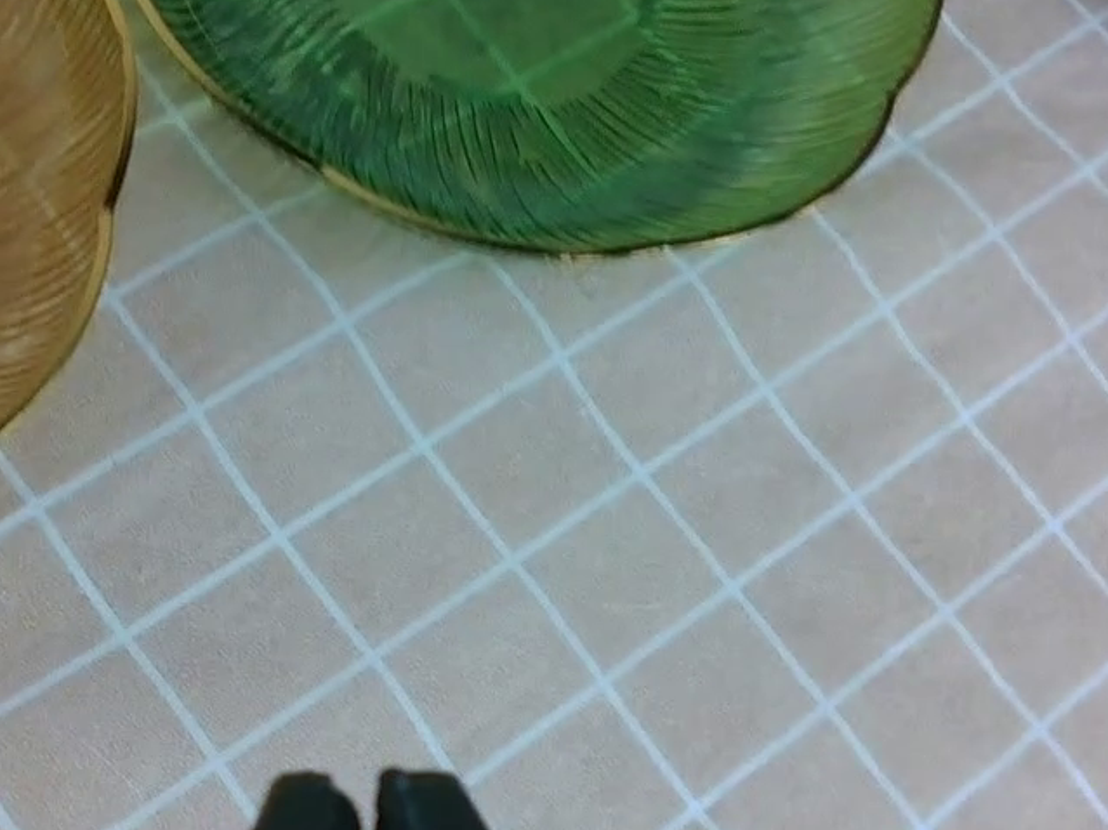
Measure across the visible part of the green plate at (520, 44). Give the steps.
True size ≈ 21.2 cm
Edge pixels: (172, 52), (923, 52)
Apparent size = 923 - 172 = 751 px
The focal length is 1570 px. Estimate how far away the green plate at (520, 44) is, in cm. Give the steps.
Distance from the camera = focal length × true size / apparent size = 1570 × 21.2 / 751 = 44.3 cm
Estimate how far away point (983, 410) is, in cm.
45.6
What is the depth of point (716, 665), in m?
0.41
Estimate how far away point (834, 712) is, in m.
0.41
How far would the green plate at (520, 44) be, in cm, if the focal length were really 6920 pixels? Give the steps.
Distance from the camera = focal length × true size / apparent size = 6920 × 21.2 / 751 = 195.3 cm
